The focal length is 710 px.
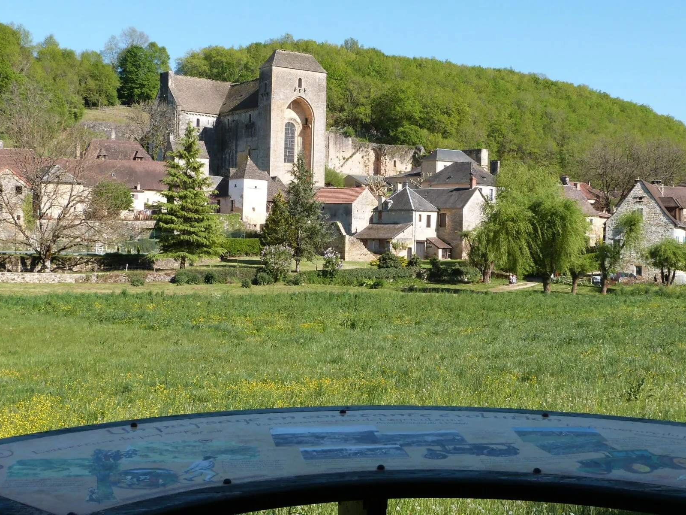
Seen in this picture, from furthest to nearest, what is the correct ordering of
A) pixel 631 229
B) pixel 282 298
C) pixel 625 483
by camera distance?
pixel 631 229 > pixel 282 298 > pixel 625 483

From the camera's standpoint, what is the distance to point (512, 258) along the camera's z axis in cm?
3813

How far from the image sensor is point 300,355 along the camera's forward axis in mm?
14017

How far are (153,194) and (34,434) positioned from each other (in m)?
63.9

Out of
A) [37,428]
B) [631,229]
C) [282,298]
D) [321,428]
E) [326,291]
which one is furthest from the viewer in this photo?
[631,229]

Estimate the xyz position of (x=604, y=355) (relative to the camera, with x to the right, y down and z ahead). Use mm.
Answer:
(4781, 1797, 12926)

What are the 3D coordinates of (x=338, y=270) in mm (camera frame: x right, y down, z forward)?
(-263, 775, 42230)

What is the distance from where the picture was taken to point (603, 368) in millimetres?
11358

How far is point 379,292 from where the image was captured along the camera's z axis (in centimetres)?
3451

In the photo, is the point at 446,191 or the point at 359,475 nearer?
the point at 359,475

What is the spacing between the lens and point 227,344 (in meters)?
16.5

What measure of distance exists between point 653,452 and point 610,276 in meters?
43.3

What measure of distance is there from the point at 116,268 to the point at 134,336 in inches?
1012

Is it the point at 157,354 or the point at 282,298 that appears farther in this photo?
the point at 282,298

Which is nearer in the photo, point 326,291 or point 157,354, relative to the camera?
point 157,354

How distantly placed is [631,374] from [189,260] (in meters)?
34.3

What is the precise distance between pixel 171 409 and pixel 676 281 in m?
41.5

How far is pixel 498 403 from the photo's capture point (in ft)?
26.6

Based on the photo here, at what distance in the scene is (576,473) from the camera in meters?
2.92

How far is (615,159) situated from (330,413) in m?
79.6

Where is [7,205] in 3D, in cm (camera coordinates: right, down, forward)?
(-1888, -293, 4037)

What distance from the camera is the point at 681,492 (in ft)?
8.87

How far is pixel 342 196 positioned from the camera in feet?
192
